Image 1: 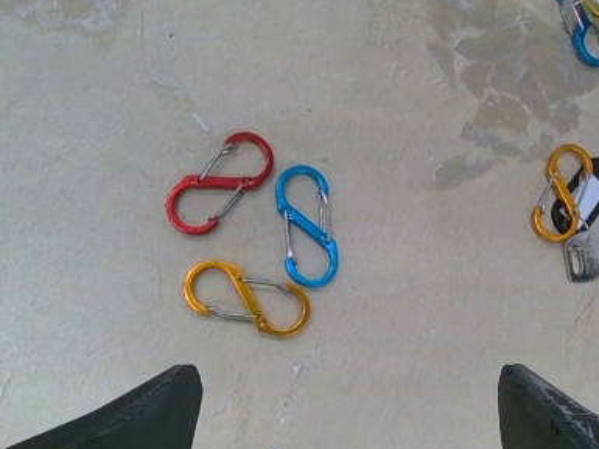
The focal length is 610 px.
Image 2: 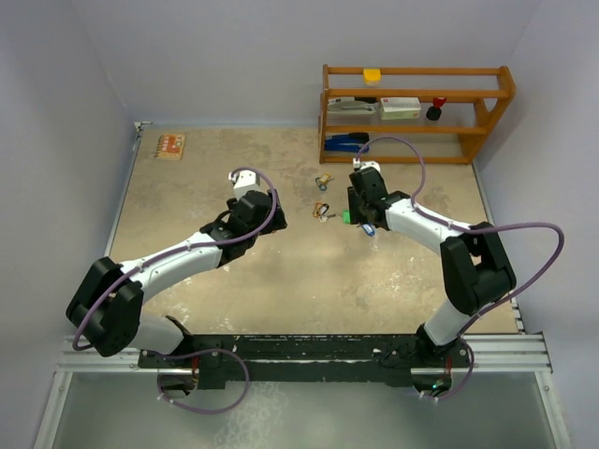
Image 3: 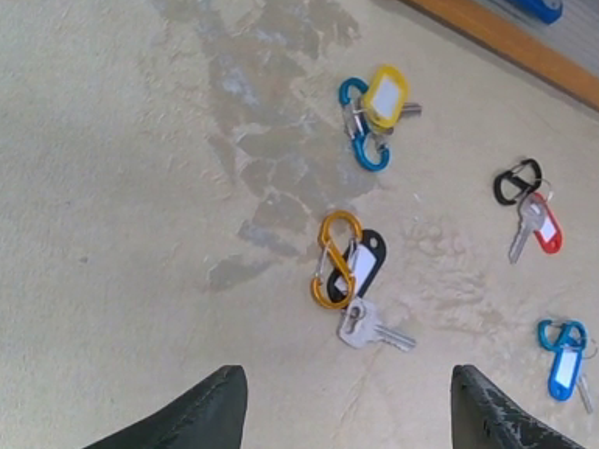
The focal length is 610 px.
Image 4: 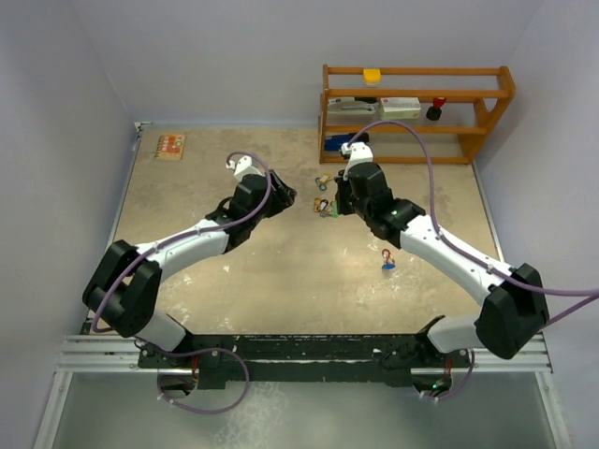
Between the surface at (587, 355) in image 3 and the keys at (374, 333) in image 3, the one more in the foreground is the keys at (374, 333) in image 3.
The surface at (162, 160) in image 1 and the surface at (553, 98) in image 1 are 8 in apart.
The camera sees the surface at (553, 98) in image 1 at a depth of 12 in.
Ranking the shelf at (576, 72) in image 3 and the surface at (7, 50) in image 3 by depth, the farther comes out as the shelf at (576, 72) in image 3.
